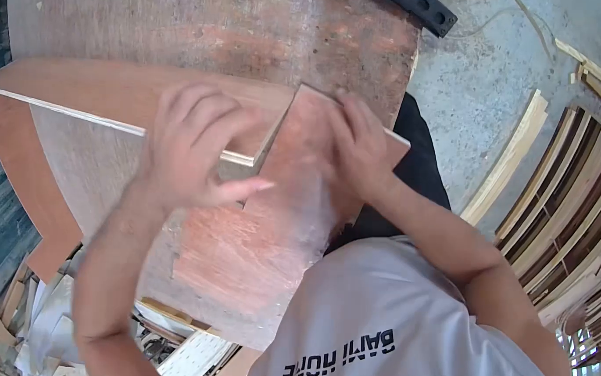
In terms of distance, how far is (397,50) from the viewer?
1.096 ft

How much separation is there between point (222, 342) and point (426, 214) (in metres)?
2.061

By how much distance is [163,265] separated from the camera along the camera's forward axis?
916 mm

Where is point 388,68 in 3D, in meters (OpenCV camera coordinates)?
(0.132, -0.173, 0.355)

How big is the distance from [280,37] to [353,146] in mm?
193

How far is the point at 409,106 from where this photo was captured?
86.5 centimetres

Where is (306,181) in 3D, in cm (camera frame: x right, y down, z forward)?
(1.0, -1.1, 48.9)

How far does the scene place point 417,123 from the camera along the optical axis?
805 mm

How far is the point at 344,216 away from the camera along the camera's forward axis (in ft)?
1.794

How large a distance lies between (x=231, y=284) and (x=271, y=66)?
0.700m

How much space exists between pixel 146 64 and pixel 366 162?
429 mm

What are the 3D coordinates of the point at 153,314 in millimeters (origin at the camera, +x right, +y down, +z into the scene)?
(-930, 846, 1414)

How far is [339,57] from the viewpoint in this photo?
0.358 m

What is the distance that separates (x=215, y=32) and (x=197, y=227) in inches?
19.34

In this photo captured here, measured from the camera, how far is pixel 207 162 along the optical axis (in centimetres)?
21.6

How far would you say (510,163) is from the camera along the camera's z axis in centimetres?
113.2

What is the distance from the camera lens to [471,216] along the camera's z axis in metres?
1.384
